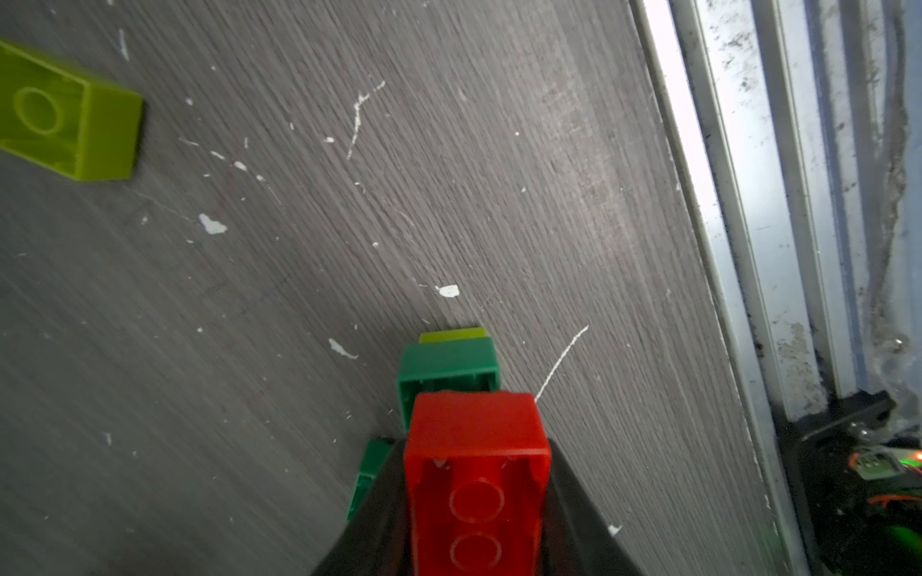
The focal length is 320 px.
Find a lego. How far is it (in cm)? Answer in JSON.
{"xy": [478, 449], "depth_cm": 7.1}
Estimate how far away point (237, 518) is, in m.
0.186
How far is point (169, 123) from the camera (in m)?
0.128
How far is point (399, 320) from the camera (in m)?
0.157
